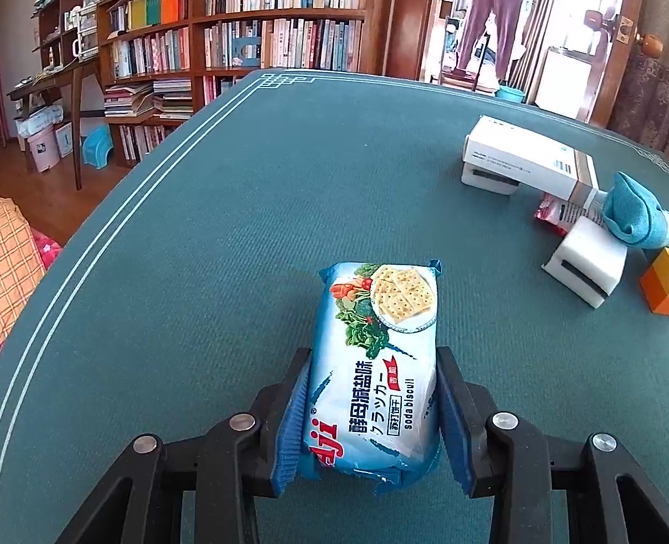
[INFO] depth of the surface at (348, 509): 10 centimetres
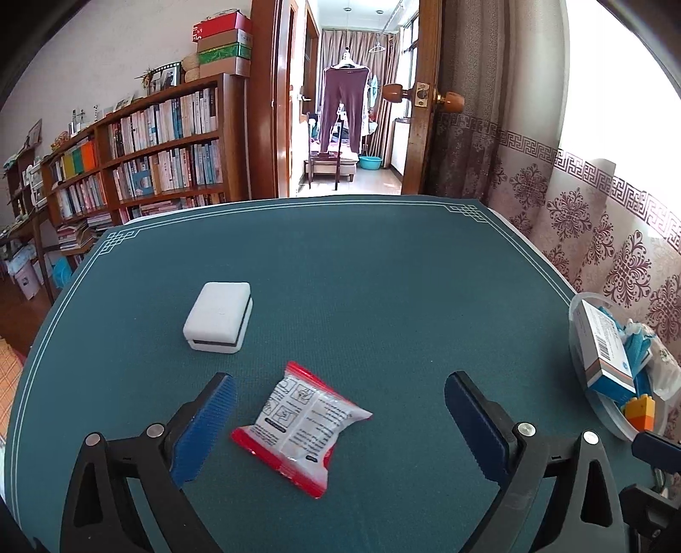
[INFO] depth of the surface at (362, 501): 12 centimetres
